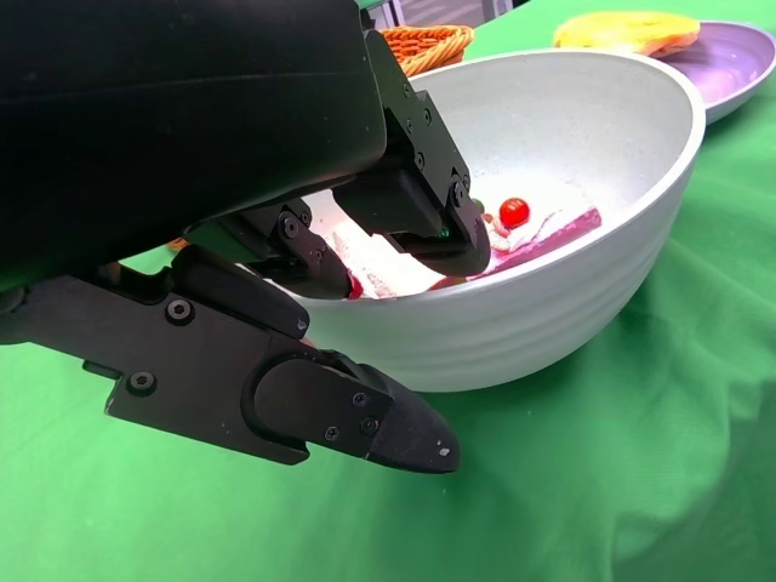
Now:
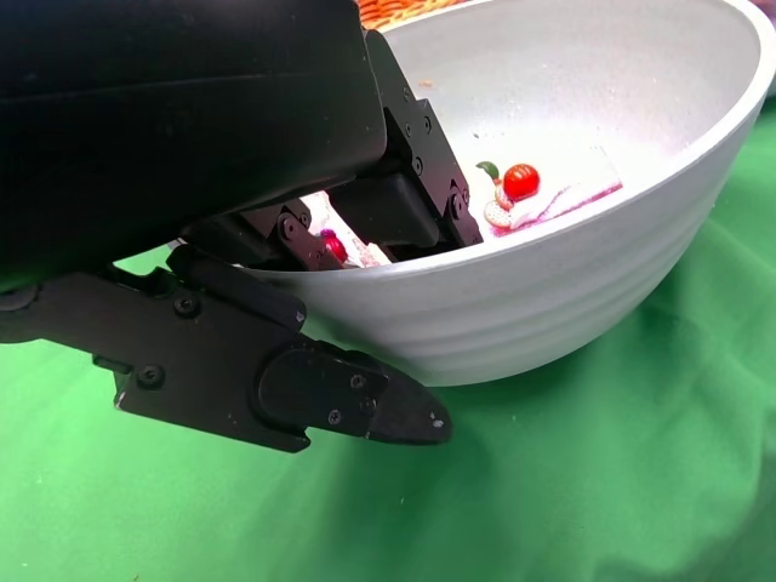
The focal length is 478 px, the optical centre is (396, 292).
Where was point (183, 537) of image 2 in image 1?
[248, 550]
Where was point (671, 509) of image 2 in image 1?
[666, 469]
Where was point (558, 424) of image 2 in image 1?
[566, 413]
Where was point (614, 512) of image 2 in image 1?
[622, 477]
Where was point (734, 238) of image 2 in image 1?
[686, 247]
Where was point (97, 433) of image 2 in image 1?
[140, 471]
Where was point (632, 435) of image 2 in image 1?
[627, 415]
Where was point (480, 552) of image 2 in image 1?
[518, 524]
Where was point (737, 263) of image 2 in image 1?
[691, 268]
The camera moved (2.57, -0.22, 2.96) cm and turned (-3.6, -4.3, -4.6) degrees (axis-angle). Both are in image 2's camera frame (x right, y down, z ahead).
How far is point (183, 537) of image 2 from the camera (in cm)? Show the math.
Same point in image 1: (248, 550)
Lens distortion: small
Corrected for the turn = (248, 550) rotated by (3.6, 4.3, 4.6) degrees = (272, 497)
Shift in x = 272 − 183 = 89 px
Pixels from centre = 272 − 396 = -124 px
Depth = (focal length × move right − pixels from centre × move ahead) / shift = (478 × 2.57 − (-124) × 2.96) / 89 = (1228.46 − (-367.04)) / 89 = 1595.5 / 89 = 17.9 cm
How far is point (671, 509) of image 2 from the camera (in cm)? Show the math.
Same point in image 1: (666, 469)
Lens distortion: small
Corrected for the turn = (666, 469) rotated by (3.6, 4.3, 4.6) degrees = (694, 466)
Shift in y = 466 − 509 = -43 px
Pixels from centre = 466 − 292 = 174 px
Depth = (focal length × move down − pixels from centre × move ahead) / shift = (478 × (-0.22) − 174 × 2.96) / (-43) = (-105.16 − 515.04) / (-43) = -620.2 / (-43) = 14.4 cm
